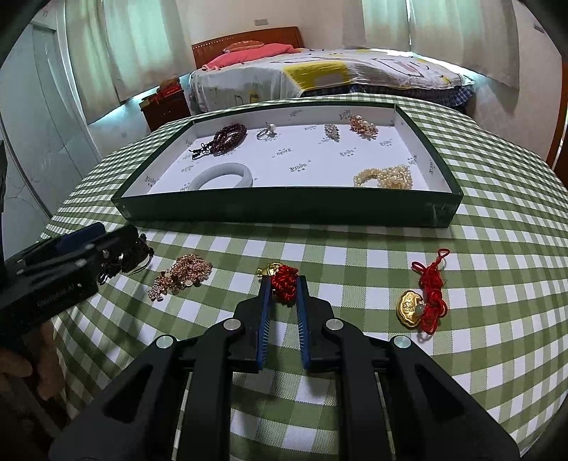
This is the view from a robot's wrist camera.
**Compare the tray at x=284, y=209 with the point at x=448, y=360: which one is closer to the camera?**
the point at x=448, y=360

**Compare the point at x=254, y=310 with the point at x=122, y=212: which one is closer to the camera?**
the point at x=254, y=310

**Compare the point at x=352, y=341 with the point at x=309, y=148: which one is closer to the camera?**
the point at x=352, y=341

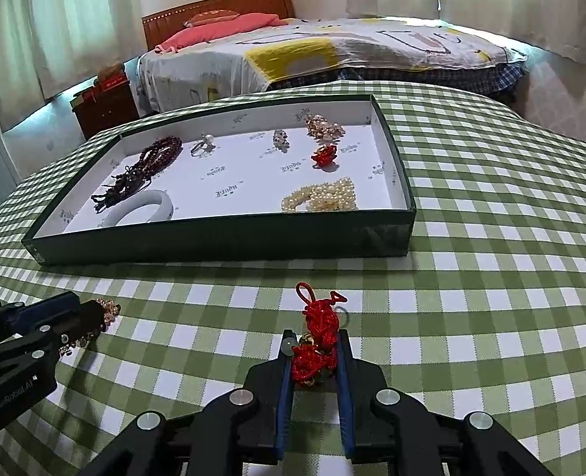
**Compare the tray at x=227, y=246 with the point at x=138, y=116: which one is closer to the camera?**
the tray at x=227, y=246

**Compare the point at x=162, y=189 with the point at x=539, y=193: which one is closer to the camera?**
the point at x=539, y=193

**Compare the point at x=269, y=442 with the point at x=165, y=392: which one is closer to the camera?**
the point at x=269, y=442

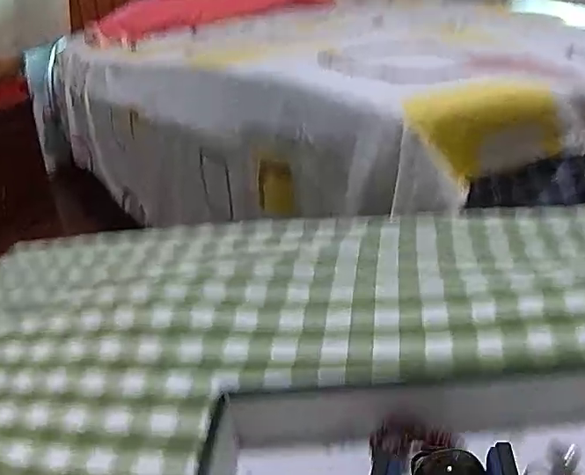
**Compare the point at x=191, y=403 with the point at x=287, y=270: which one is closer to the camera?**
the point at x=191, y=403

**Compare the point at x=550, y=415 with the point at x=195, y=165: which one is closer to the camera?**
the point at x=550, y=415

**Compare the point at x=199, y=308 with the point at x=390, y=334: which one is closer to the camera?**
the point at x=390, y=334

